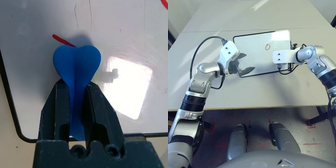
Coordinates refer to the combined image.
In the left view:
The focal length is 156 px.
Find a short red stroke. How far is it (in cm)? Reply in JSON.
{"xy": [62, 40], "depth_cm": 12.1}
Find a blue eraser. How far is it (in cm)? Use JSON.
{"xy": [76, 63], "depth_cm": 10.8}
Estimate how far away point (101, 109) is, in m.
0.09
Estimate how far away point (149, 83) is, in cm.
13.9
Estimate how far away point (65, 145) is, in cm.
6.0
